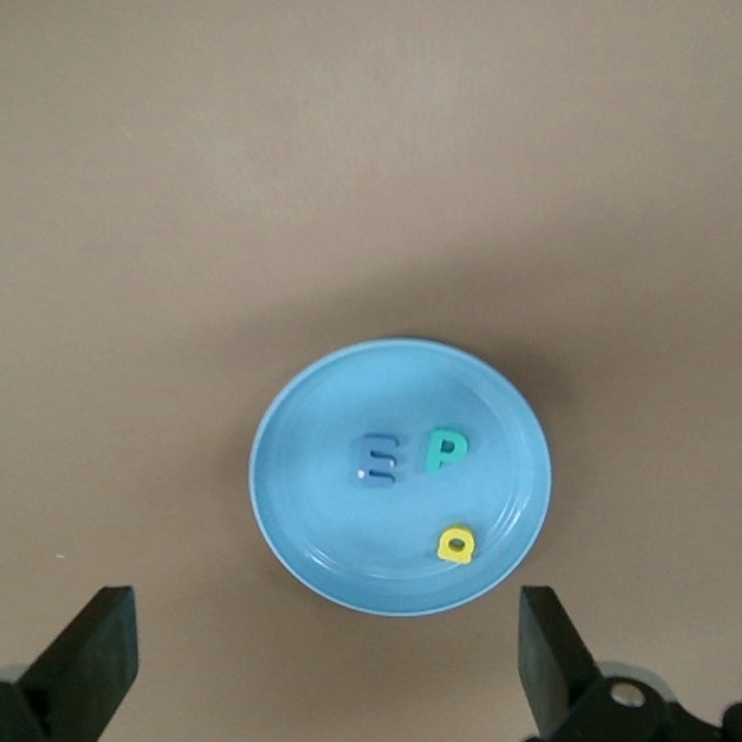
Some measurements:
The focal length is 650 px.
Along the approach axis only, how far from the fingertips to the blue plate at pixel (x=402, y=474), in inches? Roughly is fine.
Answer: 11 in more.
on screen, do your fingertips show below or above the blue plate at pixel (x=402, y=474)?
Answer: In the shot, the fingertips are below the blue plate at pixel (x=402, y=474).
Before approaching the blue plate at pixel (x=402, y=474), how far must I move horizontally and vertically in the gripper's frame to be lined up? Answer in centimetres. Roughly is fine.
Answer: The gripper should go 3 cm to the right and 4 cm down.
